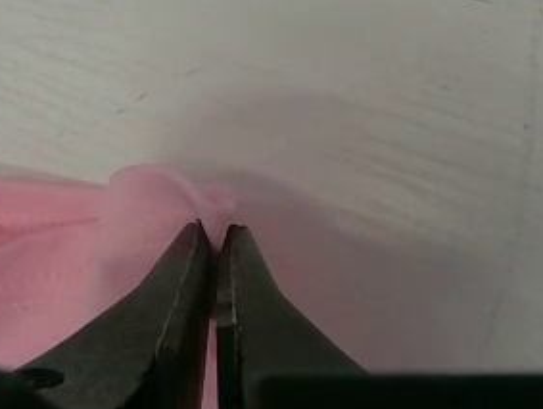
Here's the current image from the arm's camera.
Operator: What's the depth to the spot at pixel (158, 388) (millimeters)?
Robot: 76
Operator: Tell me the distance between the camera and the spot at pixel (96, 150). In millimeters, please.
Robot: 198
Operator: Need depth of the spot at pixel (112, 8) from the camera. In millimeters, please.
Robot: 197
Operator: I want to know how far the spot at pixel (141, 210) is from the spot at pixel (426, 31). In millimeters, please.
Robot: 81
